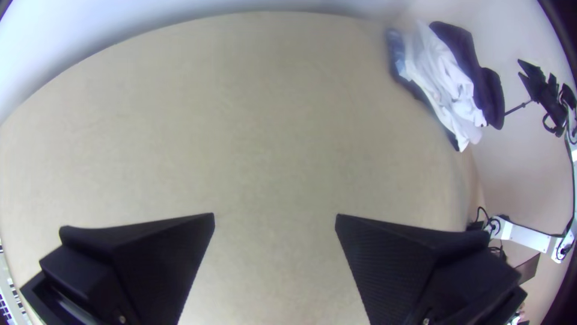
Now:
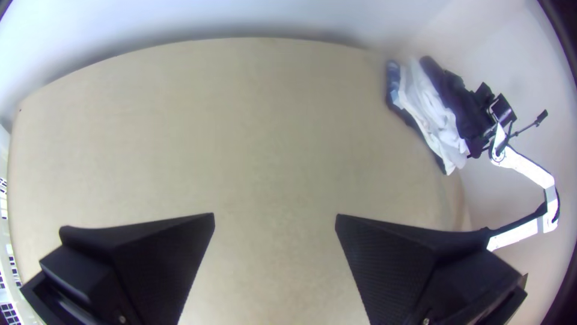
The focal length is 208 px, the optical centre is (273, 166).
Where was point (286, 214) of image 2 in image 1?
[286, 215]
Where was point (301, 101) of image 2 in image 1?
[295, 78]
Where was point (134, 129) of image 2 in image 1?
[104, 134]
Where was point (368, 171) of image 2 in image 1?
[378, 154]
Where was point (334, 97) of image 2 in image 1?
[333, 71]
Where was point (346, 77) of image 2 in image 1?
[345, 48]
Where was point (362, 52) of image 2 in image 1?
[360, 20]
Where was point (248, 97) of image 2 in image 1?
[231, 80]
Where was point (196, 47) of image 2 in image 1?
[169, 31]
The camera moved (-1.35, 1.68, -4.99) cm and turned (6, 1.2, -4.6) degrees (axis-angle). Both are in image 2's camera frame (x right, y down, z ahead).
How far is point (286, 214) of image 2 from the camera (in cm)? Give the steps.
Match in image 1: (286, 215)
Lens distortion: small
Corrected for the turn = (286, 215) rotated by (-6, -1.2, 4.6) degrees = (277, 239)
Shift in y = 239 - 214 = 25 px
Pixels from centre = 239 - 166 = 73 px
Depth = (focal length * move down - pixels from centre * move ahead) / shift = (208 * 1.68 - 73 * (-4.99)) / 25 = (349.44 - (-364.27)) / 25 = 713.71 / 25 = 28.5 cm
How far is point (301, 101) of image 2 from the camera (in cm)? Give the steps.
Match in image 1: (295, 78)
Lens distortion: too large to triangulate
Depth ~ 35.4 cm
